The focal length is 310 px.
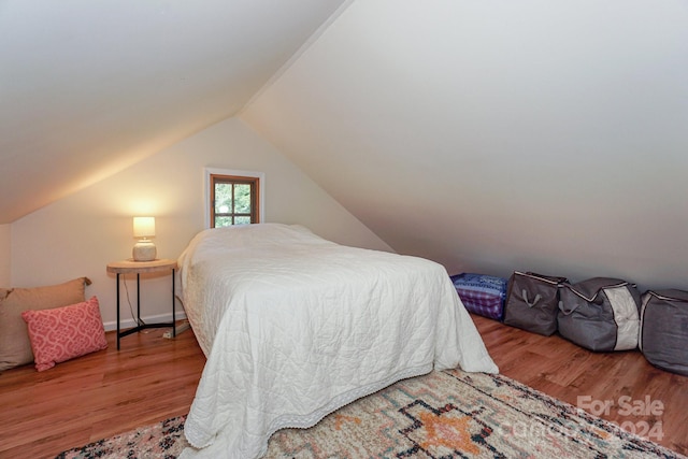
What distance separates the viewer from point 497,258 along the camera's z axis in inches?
136

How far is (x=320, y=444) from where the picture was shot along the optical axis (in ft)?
4.80

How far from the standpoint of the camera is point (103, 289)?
2789 mm

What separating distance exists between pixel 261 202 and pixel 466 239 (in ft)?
7.62

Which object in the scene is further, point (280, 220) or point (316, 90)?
point (280, 220)

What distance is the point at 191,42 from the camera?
117 cm

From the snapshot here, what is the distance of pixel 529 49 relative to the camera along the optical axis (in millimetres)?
1376

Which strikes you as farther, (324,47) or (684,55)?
(324,47)

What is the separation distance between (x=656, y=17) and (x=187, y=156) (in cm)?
332

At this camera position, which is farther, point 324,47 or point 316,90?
point 316,90

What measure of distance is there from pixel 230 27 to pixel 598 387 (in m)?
2.84

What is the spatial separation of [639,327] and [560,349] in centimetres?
61

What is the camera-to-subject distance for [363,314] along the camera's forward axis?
172 cm

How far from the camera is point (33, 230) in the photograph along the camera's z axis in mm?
2479

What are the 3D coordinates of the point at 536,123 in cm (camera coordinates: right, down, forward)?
(105, -58, 170)

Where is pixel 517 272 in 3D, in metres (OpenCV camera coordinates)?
(1.79, 0.44, 3.21)

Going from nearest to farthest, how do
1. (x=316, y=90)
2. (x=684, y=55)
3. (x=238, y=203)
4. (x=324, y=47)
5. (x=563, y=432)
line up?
(x=684, y=55)
(x=563, y=432)
(x=324, y=47)
(x=316, y=90)
(x=238, y=203)

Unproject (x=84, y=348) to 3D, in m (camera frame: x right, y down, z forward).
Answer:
(-1.90, 0.87, 2.28)

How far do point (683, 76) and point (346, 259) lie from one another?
1.80 metres

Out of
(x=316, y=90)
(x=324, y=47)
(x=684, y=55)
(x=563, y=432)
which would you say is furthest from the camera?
(x=316, y=90)

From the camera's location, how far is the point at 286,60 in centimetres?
208

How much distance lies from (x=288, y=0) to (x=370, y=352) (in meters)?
1.73

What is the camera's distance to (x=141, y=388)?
191 cm
